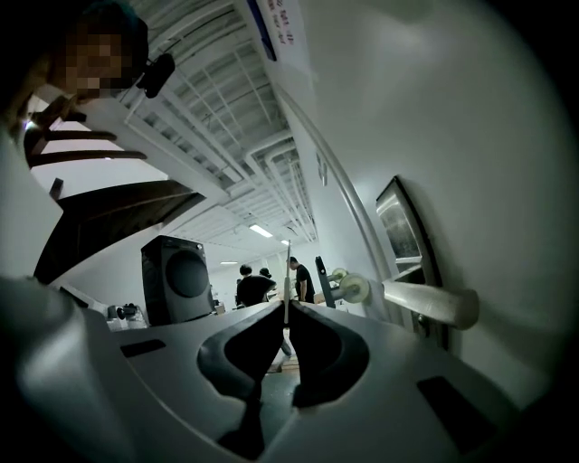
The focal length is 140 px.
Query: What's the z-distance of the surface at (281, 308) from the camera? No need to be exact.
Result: about 10 centimeters
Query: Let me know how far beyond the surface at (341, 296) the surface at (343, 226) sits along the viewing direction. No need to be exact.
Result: about 15 centimeters
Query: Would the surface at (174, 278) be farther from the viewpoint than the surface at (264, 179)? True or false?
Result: false
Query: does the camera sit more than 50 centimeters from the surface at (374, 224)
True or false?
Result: false
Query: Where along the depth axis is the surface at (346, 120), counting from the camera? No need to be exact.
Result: about 19 centimeters
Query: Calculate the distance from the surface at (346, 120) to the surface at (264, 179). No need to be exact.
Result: about 158 centimeters
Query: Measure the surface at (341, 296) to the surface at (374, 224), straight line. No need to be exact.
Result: about 36 centimeters
